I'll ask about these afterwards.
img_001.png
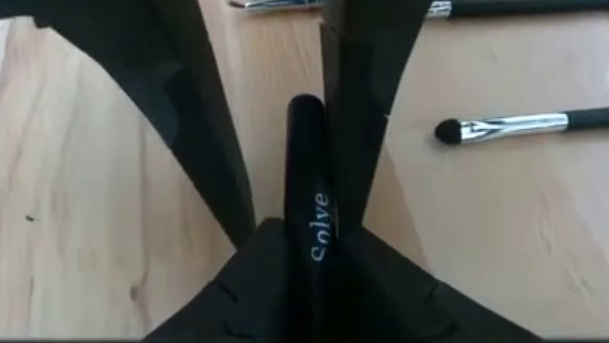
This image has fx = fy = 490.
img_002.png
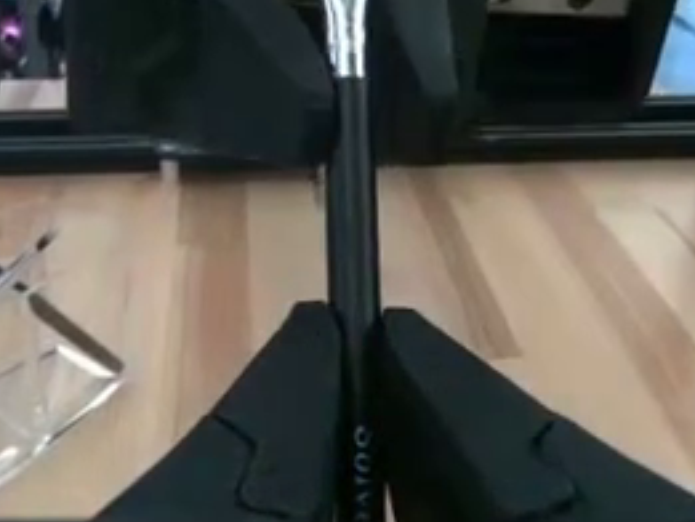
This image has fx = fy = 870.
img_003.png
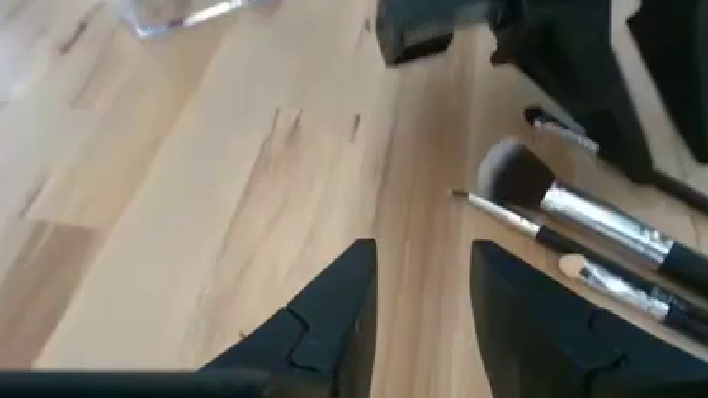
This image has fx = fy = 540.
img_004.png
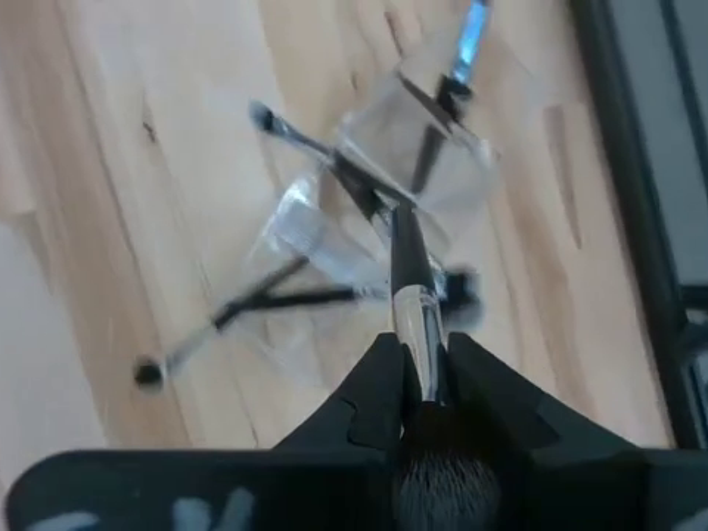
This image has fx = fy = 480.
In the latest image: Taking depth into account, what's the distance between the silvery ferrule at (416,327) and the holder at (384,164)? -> roughly 156 mm
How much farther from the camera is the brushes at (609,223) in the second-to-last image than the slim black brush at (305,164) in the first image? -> 80 mm
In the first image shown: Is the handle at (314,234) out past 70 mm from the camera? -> yes
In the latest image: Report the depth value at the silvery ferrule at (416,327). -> roughly 99 mm
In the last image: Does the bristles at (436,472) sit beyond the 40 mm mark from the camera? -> yes
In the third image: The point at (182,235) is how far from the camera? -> roughly 205 mm
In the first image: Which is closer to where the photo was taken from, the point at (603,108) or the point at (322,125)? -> the point at (322,125)
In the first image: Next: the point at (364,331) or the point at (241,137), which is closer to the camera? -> the point at (364,331)
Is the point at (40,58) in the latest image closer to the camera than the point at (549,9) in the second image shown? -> no
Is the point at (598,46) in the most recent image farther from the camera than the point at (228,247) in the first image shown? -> yes
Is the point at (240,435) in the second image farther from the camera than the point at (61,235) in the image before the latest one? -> no
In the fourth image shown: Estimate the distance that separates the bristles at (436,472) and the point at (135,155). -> roughly 232 mm
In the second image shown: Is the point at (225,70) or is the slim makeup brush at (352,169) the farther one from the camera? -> the point at (225,70)
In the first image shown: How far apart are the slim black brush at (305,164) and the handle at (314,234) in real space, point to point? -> roughly 19 mm
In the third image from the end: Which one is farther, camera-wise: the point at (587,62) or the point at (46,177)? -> the point at (46,177)
